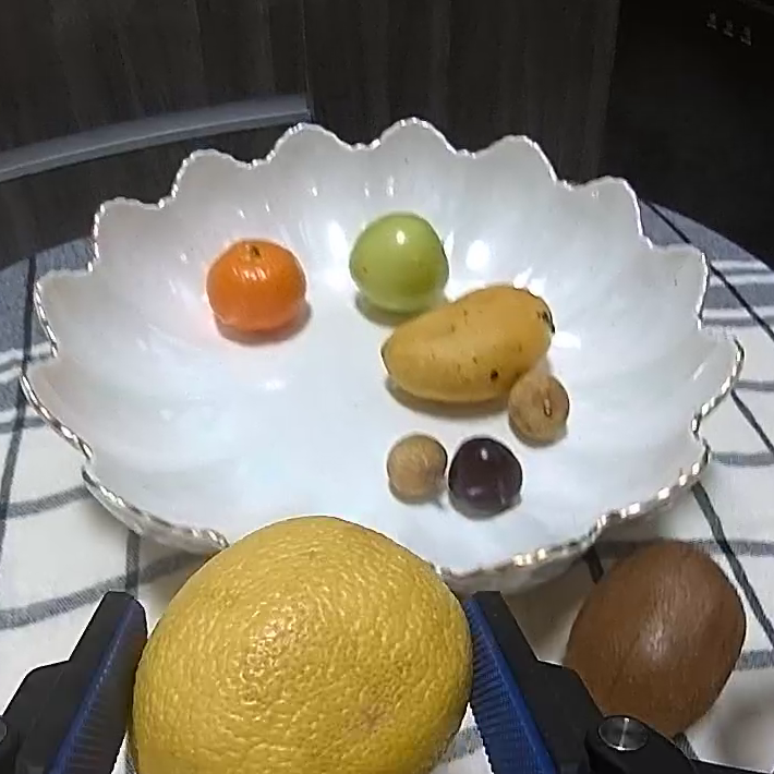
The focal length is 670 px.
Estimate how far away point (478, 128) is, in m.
0.798
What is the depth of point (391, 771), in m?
0.087
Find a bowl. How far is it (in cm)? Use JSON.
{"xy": [208, 437], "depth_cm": 28.5}
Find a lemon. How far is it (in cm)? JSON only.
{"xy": [305, 674], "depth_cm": 8.9}
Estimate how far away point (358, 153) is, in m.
0.355
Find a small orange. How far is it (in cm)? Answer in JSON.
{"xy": [256, 285], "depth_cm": 30.5}
